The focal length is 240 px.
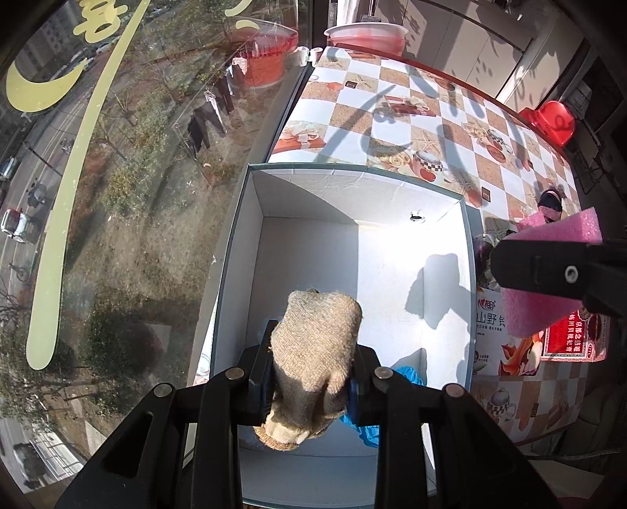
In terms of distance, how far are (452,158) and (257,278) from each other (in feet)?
1.164

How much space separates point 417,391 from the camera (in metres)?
0.070

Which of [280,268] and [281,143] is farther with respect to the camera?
[281,143]

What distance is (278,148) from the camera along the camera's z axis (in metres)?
0.308

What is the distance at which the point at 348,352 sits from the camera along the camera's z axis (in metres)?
0.082

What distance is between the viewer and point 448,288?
208mm

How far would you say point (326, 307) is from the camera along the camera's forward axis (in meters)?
0.093

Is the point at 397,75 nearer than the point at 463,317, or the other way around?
the point at 463,317

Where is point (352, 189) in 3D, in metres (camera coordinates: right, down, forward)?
(0.043, -0.075, 0.220)

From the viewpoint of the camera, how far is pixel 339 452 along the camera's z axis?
8.34 inches

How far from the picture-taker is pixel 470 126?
338 millimetres

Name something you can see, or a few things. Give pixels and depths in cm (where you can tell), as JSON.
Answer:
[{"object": "white box", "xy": [251, 219]}, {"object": "limp beige knit glove", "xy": [316, 352], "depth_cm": 8.0}]

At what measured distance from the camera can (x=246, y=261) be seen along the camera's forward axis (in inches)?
8.84

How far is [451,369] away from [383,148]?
302mm

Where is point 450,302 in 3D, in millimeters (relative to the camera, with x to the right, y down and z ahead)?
(137, 33, 200)

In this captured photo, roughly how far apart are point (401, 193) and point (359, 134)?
0.171 m

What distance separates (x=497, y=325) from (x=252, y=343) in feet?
0.859

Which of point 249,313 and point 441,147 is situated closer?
point 249,313
